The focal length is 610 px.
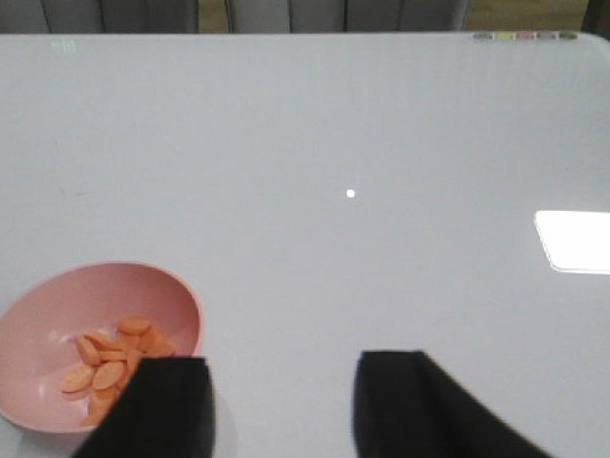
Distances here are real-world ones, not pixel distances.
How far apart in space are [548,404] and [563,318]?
0.263ft

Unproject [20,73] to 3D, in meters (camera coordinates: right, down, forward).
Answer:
(-0.368, -0.202, 0.782)

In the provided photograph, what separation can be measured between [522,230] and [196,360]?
1.556ft

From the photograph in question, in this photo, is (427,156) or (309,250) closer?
(309,250)

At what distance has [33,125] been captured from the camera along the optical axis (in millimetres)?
678

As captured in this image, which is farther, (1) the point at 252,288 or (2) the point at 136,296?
(1) the point at 252,288

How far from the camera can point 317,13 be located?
124.1 cm

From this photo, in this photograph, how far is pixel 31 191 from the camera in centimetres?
58.2

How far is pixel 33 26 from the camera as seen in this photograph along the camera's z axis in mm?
1258

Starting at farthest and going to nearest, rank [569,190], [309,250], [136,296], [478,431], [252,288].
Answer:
[569,190] → [309,250] → [252,288] → [136,296] → [478,431]

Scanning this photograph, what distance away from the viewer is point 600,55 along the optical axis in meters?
0.790

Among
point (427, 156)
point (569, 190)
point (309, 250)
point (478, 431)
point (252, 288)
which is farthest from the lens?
point (427, 156)

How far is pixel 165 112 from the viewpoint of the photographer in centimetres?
69.8

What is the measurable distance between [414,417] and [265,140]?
571 mm

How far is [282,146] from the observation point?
0.639 m

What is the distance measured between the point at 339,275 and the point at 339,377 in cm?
9.9

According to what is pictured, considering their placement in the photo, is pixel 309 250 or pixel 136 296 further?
pixel 309 250

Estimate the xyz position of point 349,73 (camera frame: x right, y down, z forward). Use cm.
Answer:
(5.5, -19.2, 76.5)

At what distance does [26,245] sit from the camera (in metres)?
0.523

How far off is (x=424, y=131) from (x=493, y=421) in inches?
23.39

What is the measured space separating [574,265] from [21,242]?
0.460 metres

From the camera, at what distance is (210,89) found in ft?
2.425

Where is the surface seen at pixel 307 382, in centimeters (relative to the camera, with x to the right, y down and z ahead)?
(0.2, 10.3, 41.4)
